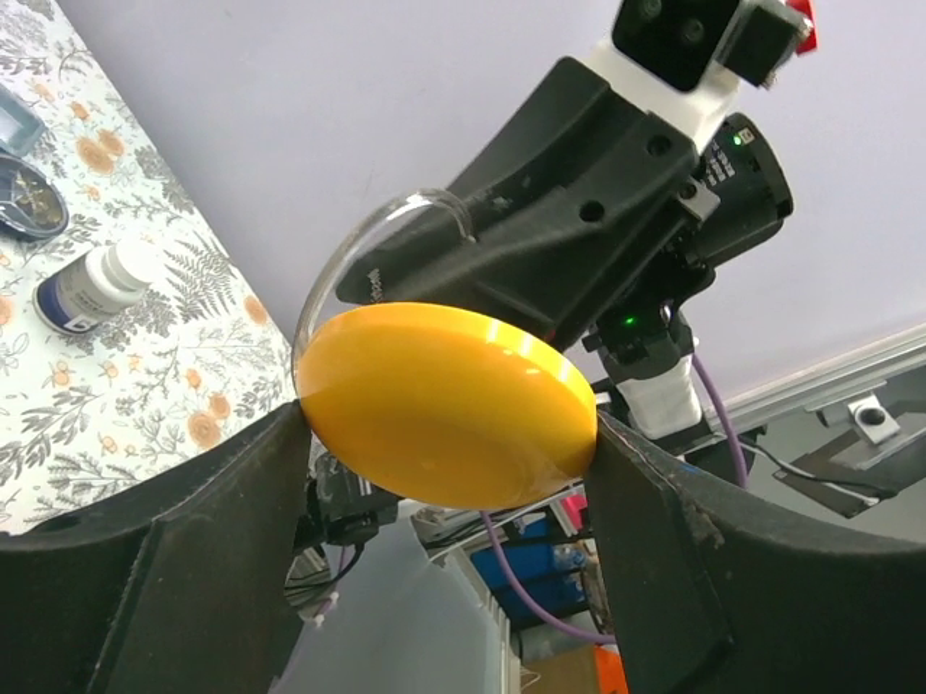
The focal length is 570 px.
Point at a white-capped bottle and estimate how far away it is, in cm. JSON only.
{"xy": [107, 281], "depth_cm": 42.5}
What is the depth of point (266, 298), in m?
0.78
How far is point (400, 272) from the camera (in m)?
0.17
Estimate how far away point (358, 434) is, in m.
0.12
